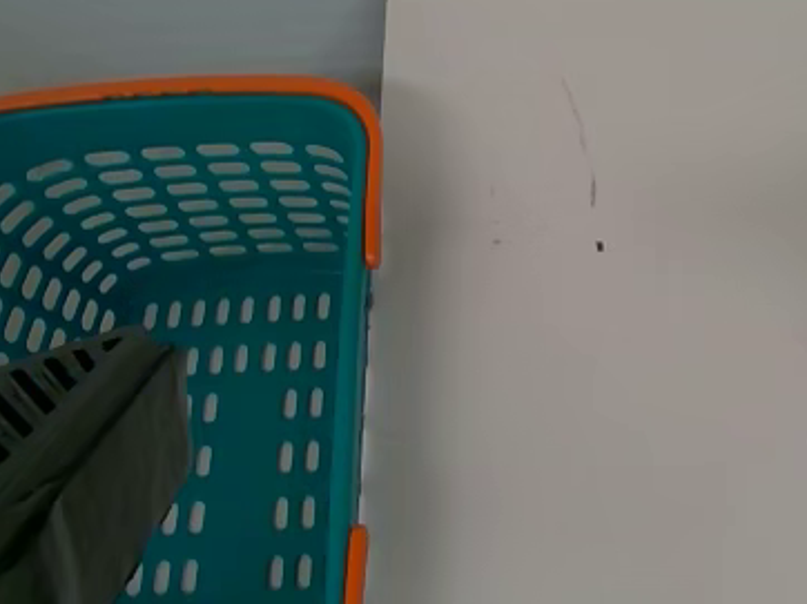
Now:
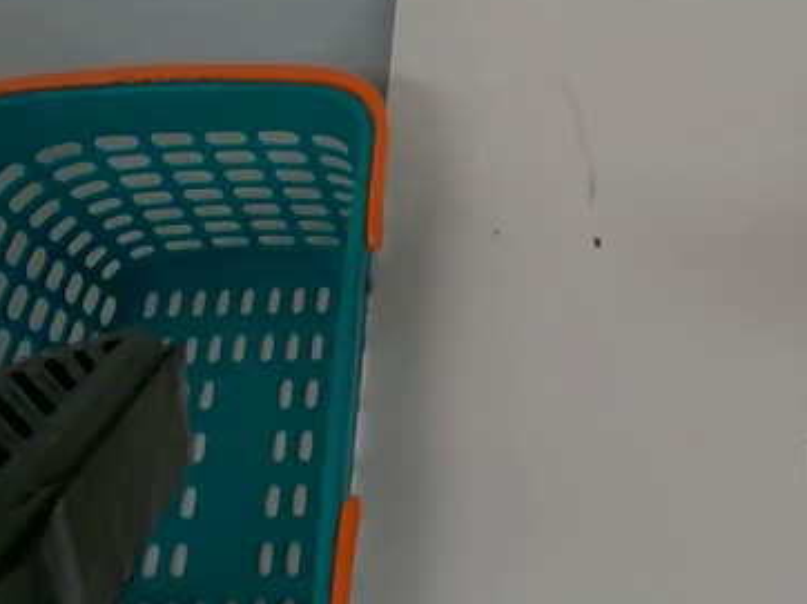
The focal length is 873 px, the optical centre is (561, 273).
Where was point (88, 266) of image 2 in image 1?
[84, 281]
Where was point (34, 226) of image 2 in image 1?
[27, 245]
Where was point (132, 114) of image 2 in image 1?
[122, 130]
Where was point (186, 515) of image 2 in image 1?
[195, 530]
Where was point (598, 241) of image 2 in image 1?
[601, 245]
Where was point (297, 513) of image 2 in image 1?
[307, 525]
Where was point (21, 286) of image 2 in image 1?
[17, 307]
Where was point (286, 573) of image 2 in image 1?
[298, 586]
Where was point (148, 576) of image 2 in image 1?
[159, 592]
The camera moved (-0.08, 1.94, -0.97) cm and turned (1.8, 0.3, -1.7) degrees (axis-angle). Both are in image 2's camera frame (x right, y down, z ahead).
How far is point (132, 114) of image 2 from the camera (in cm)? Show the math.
In image 1: (122, 130)
Lens distortion: small
Without the rotation = (122, 130) rotated by (-1.8, -0.3, 1.7) degrees = (122, 145)
Disparity in y = 145 - 114 = 31 px
Pixels from centre = 145 - 273 = -128 px
Depth = (focal length * move down - pixels from centre * move ahead) / disparity = (873 * 1.94 - (-128) * (-0.97)) / 31 = (1693.62 - 124.16) / 31 = 1569.46 / 31 = 50.6 cm
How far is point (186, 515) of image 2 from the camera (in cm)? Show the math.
In image 1: (195, 530)
Lens distortion: small
Without the rotation = (195, 530) rotated by (-1.8, -0.3, 1.7) degrees = (178, 549)
Disparity in y = 549 - 515 = 34 px
Pixels from centre = 549 - 273 = 276 px
Depth = (focal length * move down - pixels from centre * move ahead) / disparity = (873 * 1.94 - 276 * (-0.97)) / 34 = (1693.62 - (-267.72)) / 34 = 1961.34 / 34 = 57.7 cm
